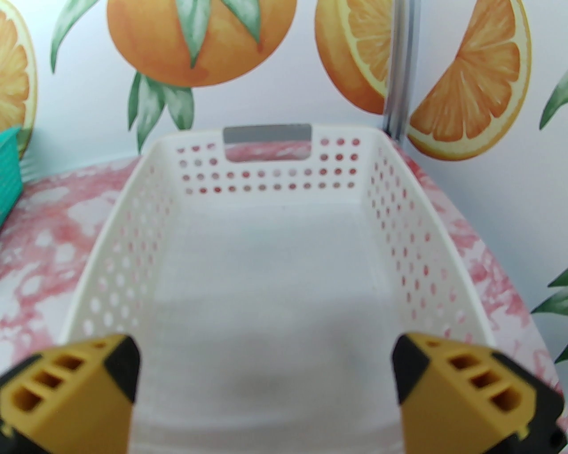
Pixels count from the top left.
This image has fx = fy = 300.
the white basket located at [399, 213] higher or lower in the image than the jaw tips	Higher.
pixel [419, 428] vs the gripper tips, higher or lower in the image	Lower.
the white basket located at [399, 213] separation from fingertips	6.5 inches.
